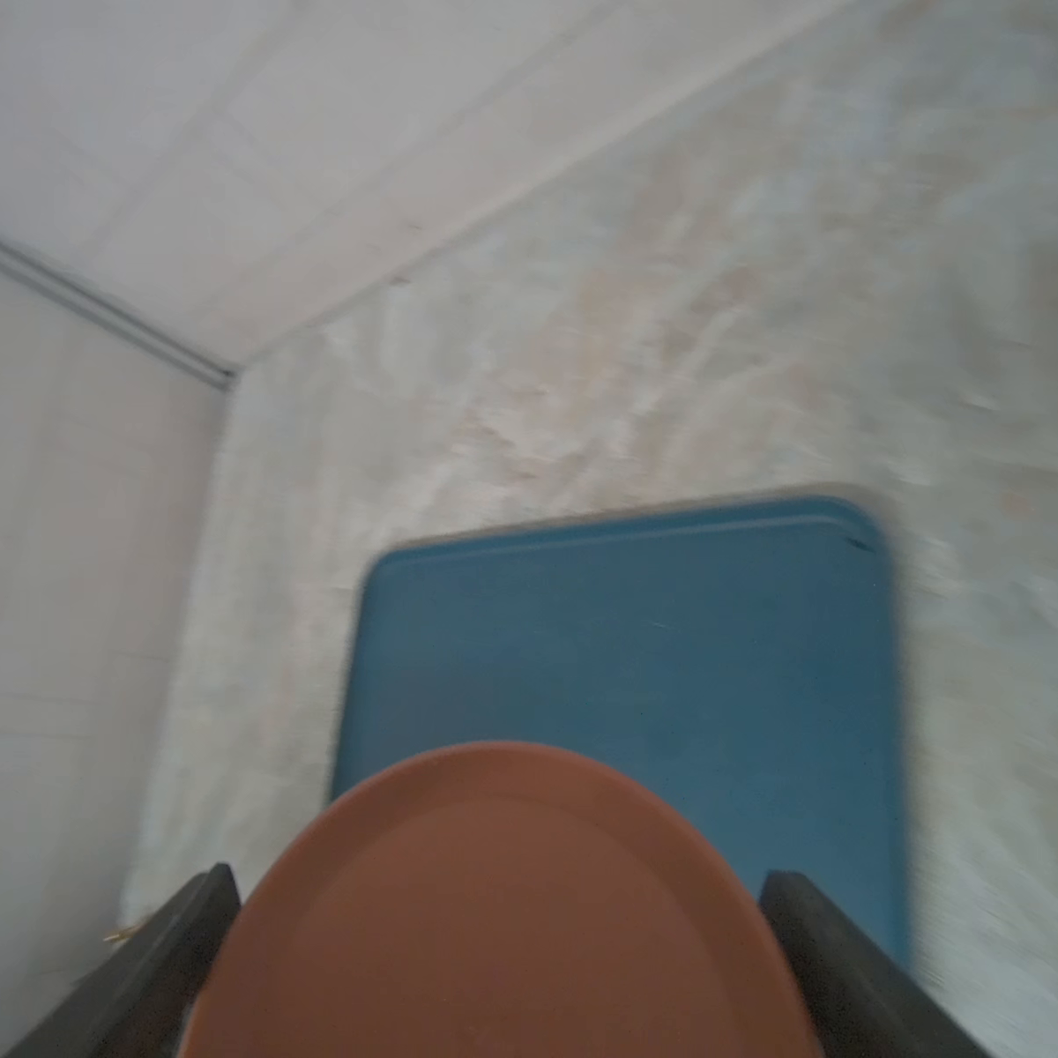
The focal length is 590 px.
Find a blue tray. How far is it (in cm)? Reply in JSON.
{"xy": [682, 644], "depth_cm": 33.5}
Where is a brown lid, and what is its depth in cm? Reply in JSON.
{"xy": [629, 949], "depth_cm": 7.7}
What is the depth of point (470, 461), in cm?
48.3
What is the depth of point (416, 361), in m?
0.561
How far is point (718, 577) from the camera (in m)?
0.332
